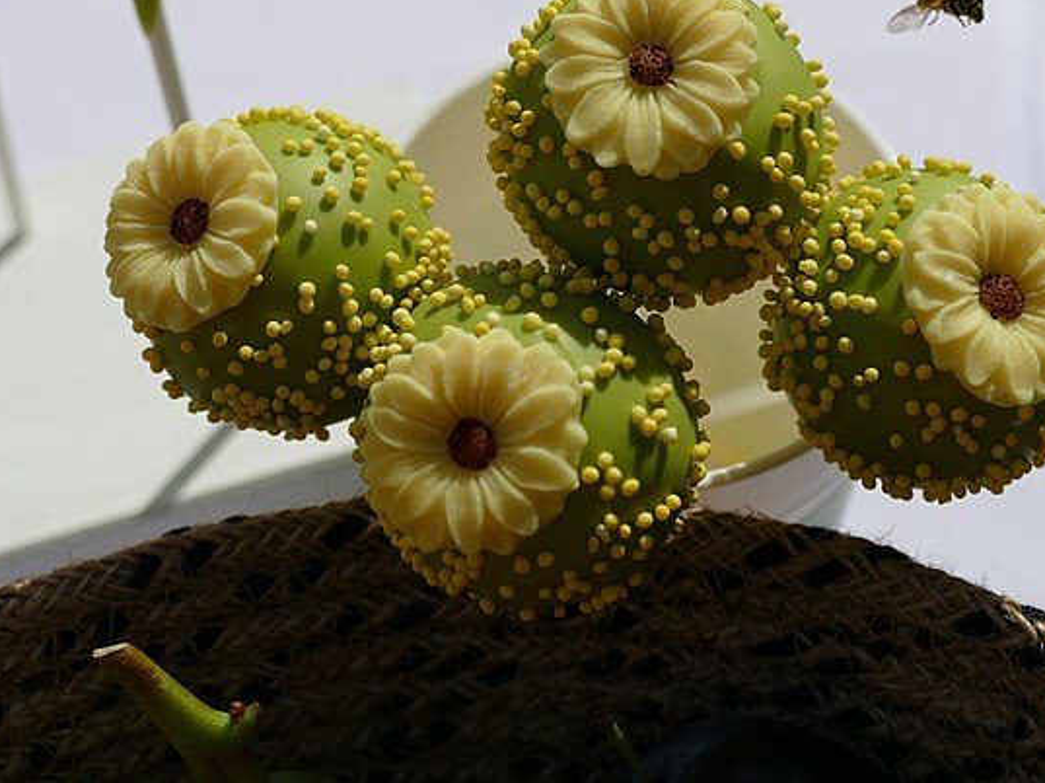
Before I do anything, I need to know how wide the yellow daisy icing flower seen at (471, 441) is. In cm, please.
=> 2.5
Determine the physical width of the green cake pop seen at (530, 441). In cm, please.
=> 3.7
Give me the direct distance from the green plant stem seen at (189, 719) to the cake pop stick seen at (160, 47). In cm, please.
=> 11.5
